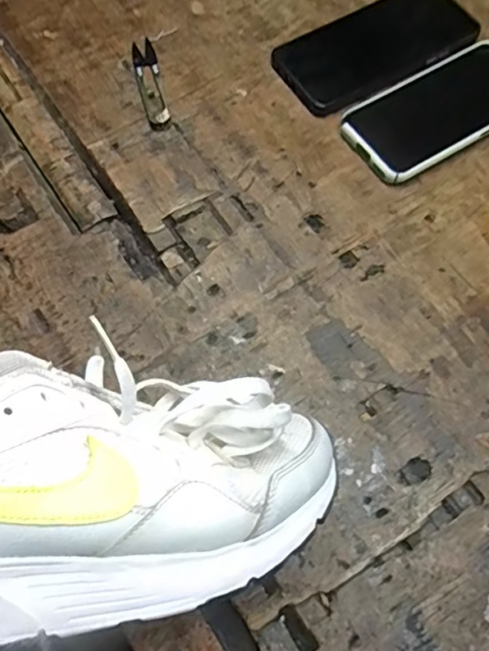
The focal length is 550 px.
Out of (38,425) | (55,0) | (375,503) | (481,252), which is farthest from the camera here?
(55,0)

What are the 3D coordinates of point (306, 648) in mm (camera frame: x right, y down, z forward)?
(35, 181, 294)

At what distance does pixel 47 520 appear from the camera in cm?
19.2

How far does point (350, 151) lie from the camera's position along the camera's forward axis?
1.466 feet

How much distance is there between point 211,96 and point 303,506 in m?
0.36

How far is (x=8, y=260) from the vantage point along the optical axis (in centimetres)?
40.7

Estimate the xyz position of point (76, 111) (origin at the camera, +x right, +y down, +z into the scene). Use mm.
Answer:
(-141, -178, 469)

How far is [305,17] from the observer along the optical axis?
1.696 ft

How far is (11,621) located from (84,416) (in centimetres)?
7.9

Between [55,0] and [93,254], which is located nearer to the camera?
[93,254]

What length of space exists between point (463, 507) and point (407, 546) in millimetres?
43

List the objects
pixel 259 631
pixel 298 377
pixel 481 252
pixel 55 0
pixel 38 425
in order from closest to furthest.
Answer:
pixel 38 425 → pixel 259 631 → pixel 298 377 → pixel 481 252 → pixel 55 0

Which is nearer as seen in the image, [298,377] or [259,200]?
[298,377]

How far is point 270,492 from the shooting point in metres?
0.24

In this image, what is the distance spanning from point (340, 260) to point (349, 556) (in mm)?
206

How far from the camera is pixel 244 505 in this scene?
22.8 centimetres

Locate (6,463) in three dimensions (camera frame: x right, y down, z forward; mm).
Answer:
(-85, 50, 192)

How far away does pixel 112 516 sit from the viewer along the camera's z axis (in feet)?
0.67

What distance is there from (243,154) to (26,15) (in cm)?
25.6

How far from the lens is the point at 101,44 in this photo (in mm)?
504

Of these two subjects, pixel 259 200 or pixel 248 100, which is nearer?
pixel 259 200

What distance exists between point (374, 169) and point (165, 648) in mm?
362

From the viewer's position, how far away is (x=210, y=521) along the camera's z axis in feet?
0.72
